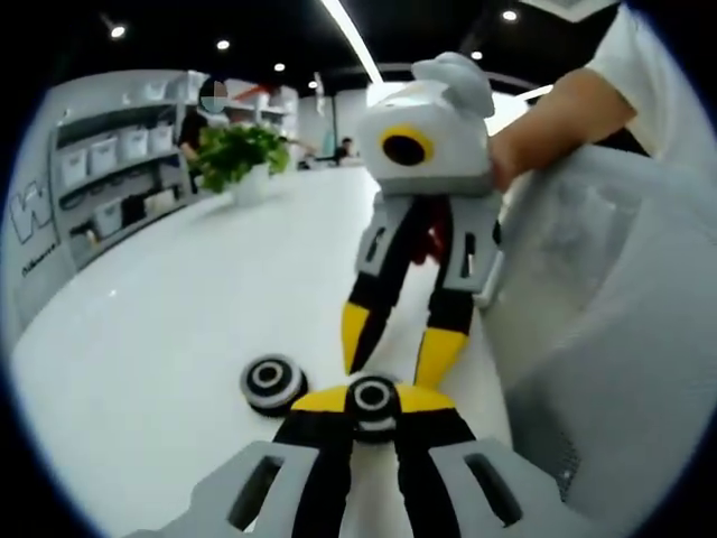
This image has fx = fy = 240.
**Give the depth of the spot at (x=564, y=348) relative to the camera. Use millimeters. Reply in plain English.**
From where the picture was taken, the spot at (x=564, y=348) is about 132 mm away.

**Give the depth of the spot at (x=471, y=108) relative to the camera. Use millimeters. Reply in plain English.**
From where the picture was taken, the spot at (x=471, y=108) is about 95 mm away.

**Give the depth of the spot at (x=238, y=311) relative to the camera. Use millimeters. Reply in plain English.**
From where the picture was taken, the spot at (x=238, y=311) is about 222 mm away.

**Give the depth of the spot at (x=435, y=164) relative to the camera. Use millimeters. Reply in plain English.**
From where the picture was taken, the spot at (x=435, y=164) is about 113 mm away.

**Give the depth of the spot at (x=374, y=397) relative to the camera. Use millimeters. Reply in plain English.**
From where the picture was taken, the spot at (x=374, y=397) is about 125 mm away.

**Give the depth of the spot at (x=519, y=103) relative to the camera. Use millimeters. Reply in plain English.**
From where the picture was taken, the spot at (x=519, y=103) is about 3390 mm away.

